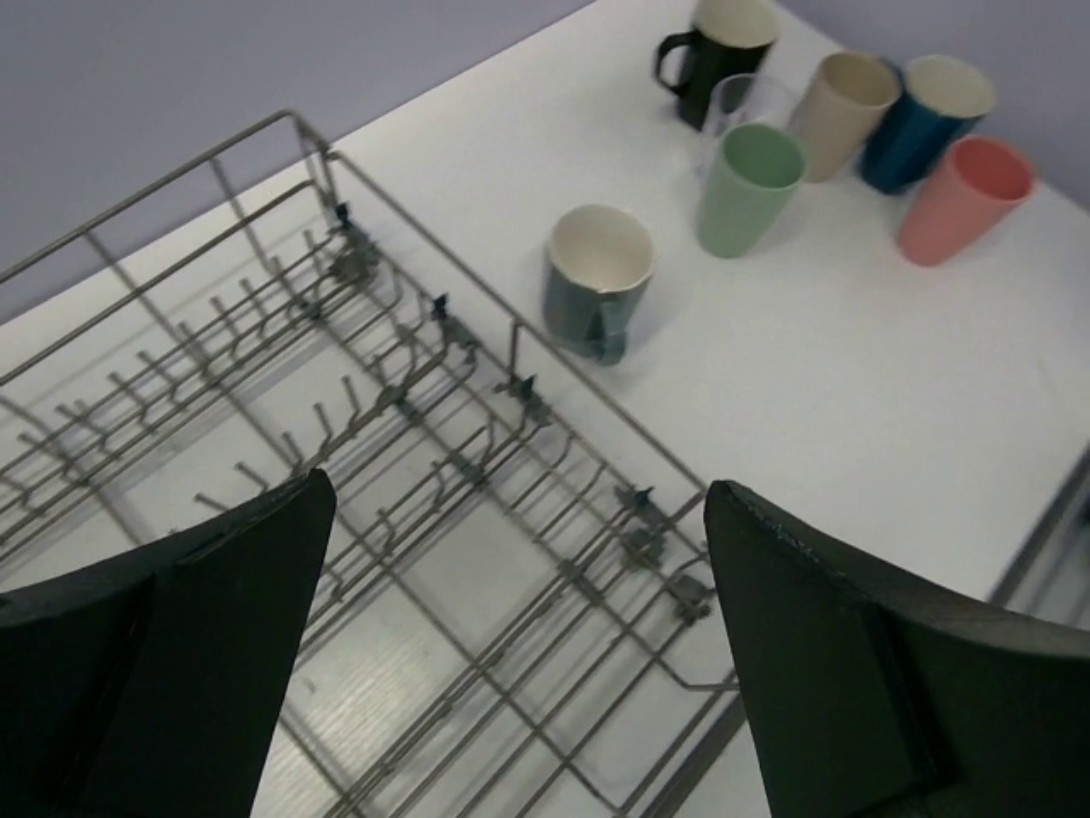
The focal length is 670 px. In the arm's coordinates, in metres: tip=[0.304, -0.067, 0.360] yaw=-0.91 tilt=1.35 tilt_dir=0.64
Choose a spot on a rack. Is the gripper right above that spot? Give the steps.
Rack: at (513, 655)
Going straight down, the gripper lands at: (494, 664)
Gap right in the picture: about 0.013 m
Gap up in the picture: about 0.007 m
Picture right, in the arm's axes = (cos(yaw), sin(yaw)) = (cos(-0.91), sin(-0.91)) = (0.614, -0.790)
Picture up, in the arm's axes = (-sin(yaw), cos(yaw)) = (0.790, 0.614)
Move = gap right * picture right + gap up * picture up = 0.013 * (0.614, -0.790) + 0.007 * (0.790, 0.614) = (0.014, -0.006) m
Goal = tip + move = (0.304, -0.067) + (0.014, -0.006) = (0.318, -0.073) m
Length of the move = sqrt(0.014^2 + (-0.006)^2) = 0.015 m
Lined up (within 0.02 m)? 0.015 < 0.02, so yes
